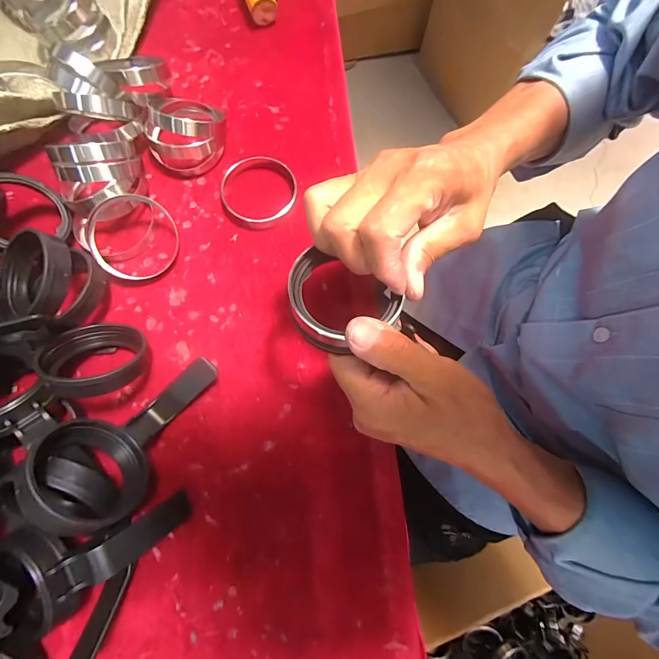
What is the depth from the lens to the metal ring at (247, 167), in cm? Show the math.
Edge pixels: (219, 192), (297, 192)
True size parallel to the image plane ≈ 7.5 cm
Size in the image = 297 − 219 = 78 px
Focal length ≈ 360 px
Depth = focal length × true size ÷ size in the image = 360 × 7.5 ÷ 78 = 34.6 cm
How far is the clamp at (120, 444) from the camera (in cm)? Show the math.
Edge pixels: (19, 475), (215, 380)
True size parallel to the image plane ≈ 15.9 cm
Size in the image = √((215 − 19)² + (475 − 380)²) = 218 px
Depth = focal length × true size ÷ size in the image = 360 × 15.9 ÷ 218 = 26.3 cm
